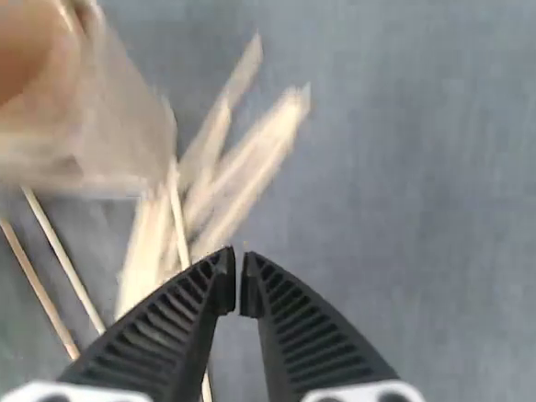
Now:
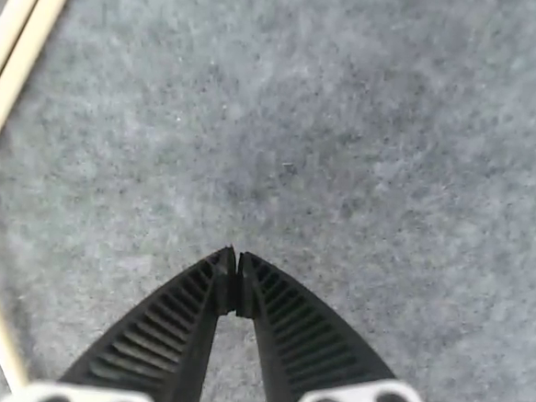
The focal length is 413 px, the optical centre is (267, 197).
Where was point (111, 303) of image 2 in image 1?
[250, 337]
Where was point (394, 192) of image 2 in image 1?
[383, 288]
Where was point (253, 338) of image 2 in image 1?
hidden
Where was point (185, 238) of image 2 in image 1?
hidden
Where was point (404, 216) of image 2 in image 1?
[388, 299]
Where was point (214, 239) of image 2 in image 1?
hidden
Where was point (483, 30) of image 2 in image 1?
[417, 217]
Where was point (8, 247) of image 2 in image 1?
hidden
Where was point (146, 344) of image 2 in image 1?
on the gripper
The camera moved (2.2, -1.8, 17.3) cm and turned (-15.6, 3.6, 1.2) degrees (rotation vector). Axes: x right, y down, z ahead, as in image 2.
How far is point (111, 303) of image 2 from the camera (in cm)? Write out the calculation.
Match in image 1: (250, 337)
Lens distortion: small
Without the rotation = (250, 337) rotated by (15.6, -3.6, -1.2) degrees = (227, 220)
Parallax in x = 227 − 111 = 116 px
Pixels from centre = 227 − 267 = -40 px
Depth = (focal length × move right − pixels from centre × move ahead) / parallax = (413 × 2.2 − (-40) × 17.3) / 116 = (908.6 − (-692)) / 116 = 1600.6 / 116 = 13.8 cm
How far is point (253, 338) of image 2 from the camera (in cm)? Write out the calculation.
Match in image 1: hidden, so can't triangulate
Depth by eye ≈ 14.4 cm
